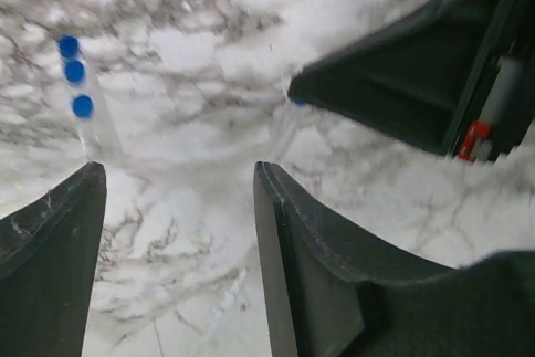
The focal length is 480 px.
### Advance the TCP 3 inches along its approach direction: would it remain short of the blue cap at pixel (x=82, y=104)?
yes

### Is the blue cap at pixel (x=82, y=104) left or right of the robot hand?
Hmm, left.

